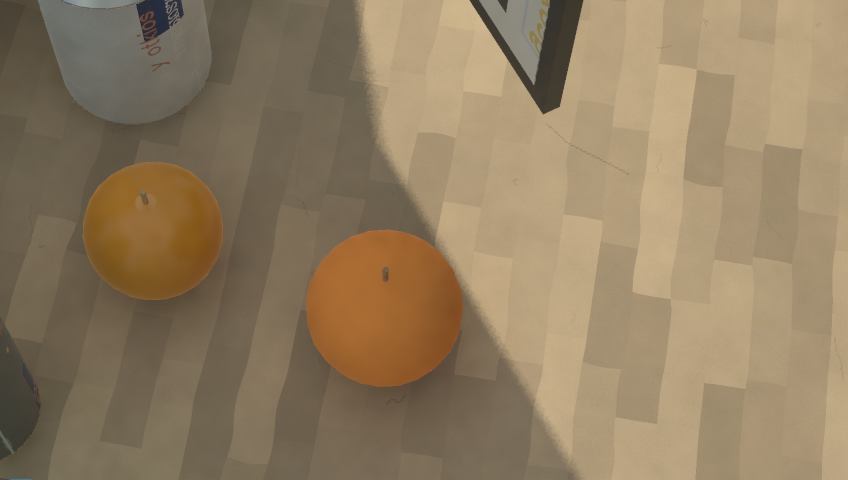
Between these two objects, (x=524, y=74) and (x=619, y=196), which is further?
(x=619, y=196)

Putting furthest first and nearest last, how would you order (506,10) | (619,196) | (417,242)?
(619,196) → (417,242) → (506,10)

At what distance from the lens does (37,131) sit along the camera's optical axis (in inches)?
30.68

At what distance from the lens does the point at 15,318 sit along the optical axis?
0.738m

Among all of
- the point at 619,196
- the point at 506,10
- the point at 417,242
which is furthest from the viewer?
the point at 619,196

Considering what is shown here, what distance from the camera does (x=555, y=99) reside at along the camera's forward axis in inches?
25.81

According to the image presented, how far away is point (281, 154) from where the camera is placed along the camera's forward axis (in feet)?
2.554

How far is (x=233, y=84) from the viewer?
0.794m

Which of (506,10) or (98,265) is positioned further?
(98,265)

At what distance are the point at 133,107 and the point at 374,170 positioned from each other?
0.119 m

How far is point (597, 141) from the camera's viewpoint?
0.787 m

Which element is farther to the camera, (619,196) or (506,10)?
(619,196)

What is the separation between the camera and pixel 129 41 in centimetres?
71.2

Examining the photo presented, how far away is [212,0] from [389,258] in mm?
203

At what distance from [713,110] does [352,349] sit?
0.236 meters

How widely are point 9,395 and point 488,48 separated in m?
0.297

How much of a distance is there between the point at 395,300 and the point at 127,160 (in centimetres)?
17.4

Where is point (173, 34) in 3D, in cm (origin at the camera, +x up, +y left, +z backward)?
(9.3, 11.3, -72.5)

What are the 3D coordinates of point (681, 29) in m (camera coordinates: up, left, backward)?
(0.107, -0.131, -0.817)

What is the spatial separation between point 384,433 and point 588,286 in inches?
4.73

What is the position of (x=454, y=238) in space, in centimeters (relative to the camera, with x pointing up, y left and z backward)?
(0.1, -1.5, -76.3)

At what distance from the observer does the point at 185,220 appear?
2.306ft

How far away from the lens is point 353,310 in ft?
2.232
